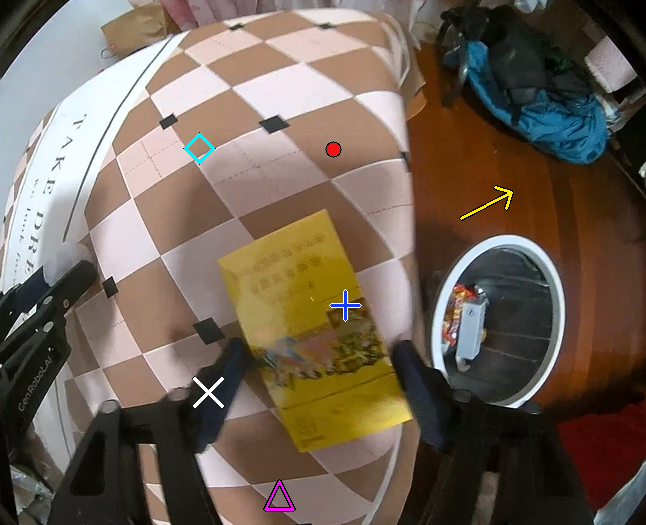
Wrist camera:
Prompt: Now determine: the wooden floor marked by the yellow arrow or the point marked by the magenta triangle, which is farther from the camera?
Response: wooden floor marked by the yellow arrow

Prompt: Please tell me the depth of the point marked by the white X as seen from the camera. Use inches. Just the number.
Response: 2.9

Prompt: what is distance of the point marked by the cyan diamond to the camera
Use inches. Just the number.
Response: 5.2

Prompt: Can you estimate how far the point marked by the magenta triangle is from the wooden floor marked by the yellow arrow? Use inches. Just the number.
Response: 30.8

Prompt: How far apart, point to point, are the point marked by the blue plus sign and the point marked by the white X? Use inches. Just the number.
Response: 2.5

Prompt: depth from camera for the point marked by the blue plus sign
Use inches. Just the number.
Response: 4.1

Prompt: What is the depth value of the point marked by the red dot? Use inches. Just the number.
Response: 5.0

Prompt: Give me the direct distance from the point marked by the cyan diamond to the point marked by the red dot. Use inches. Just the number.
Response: 3.1

